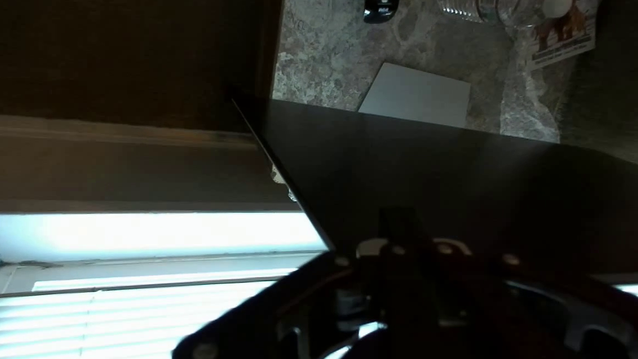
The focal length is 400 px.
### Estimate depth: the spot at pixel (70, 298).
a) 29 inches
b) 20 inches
b)

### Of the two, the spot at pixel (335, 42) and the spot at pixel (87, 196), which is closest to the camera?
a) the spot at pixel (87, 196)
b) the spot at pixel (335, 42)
b)

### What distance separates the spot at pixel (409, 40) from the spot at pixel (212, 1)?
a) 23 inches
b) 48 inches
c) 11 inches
a)

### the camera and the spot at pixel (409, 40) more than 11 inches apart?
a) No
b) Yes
b)

